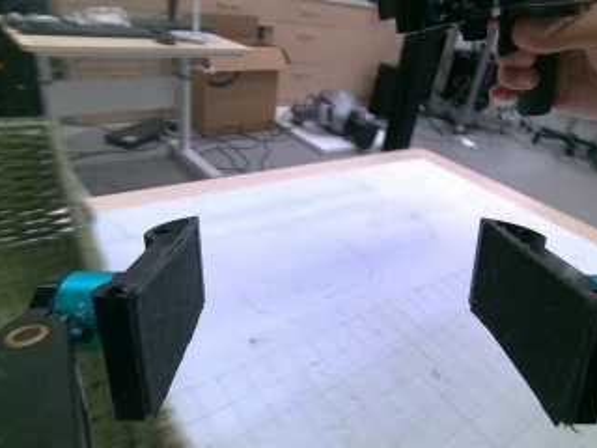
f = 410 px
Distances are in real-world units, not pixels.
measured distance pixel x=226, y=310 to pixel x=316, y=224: 182 mm.
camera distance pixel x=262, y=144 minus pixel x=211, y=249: 2117 mm.
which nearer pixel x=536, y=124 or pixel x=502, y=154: Pixel x=502, y=154.
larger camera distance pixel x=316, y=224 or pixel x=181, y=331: Pixel x=316, y=224.
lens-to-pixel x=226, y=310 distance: 352 mm.
